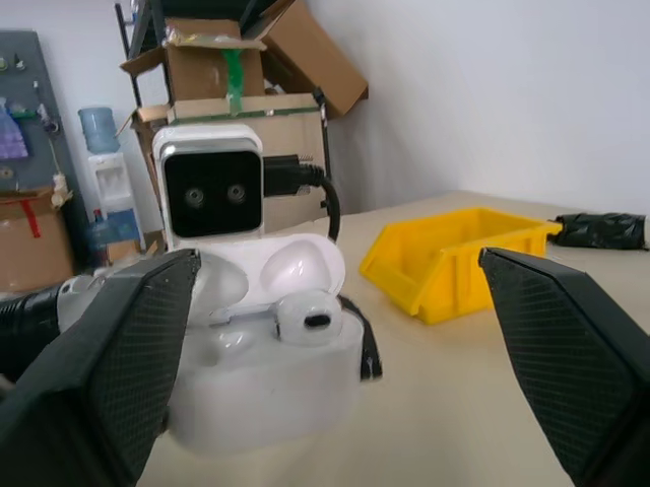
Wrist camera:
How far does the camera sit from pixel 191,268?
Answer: 3.9 in
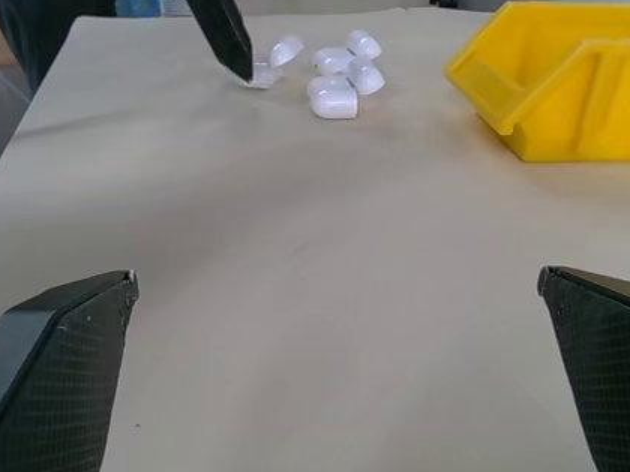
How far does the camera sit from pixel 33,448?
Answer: 2.5 in
